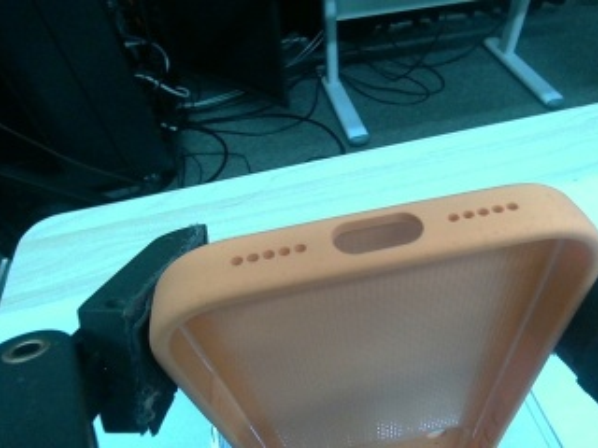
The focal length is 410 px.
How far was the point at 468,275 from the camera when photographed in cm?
7.1

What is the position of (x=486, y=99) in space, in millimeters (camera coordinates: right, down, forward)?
(692, -458, 1436)

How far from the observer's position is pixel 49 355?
6.4 centimetres

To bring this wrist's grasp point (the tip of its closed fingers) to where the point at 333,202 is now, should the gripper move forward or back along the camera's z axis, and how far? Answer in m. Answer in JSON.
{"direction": "forward", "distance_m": 0.199}

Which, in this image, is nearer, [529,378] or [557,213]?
[557,213]

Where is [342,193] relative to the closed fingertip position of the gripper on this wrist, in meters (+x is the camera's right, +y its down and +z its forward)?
(0.016, -0.032, 0.204)

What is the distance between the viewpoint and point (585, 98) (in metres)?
1.407

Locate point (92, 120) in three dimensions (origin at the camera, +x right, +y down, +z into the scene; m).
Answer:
(-0.525, -0.266, 1.082)

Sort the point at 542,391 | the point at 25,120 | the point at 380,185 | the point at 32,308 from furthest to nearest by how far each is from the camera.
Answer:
the point at 25,120
the point at 380,185
the point at 32,308
the point at 542,391

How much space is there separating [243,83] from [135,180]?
45.2 centimetres

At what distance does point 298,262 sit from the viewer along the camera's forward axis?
6.4cm

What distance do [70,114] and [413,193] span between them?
1029 mm

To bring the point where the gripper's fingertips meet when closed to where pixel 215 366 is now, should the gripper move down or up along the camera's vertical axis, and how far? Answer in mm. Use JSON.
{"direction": "down", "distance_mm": 21}

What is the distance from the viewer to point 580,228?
6.1 cm

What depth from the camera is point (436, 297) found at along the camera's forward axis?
0.245 ft

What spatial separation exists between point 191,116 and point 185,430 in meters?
1.463

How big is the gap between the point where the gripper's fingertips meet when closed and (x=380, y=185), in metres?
0.214

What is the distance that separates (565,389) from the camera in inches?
7.30

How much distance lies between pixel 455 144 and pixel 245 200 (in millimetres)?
184

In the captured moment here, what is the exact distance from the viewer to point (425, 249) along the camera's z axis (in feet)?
0.200

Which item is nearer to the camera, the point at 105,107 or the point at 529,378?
the point at 529,378

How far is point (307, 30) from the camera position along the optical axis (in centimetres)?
177.9

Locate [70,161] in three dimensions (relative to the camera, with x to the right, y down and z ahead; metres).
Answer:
(-0.610, -0.168, 1.137)

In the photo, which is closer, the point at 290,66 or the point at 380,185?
the point at 380,185

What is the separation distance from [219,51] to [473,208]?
4.402 feet

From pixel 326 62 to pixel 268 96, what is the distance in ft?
1.038

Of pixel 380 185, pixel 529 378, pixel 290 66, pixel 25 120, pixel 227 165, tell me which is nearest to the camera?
pixel 529 378
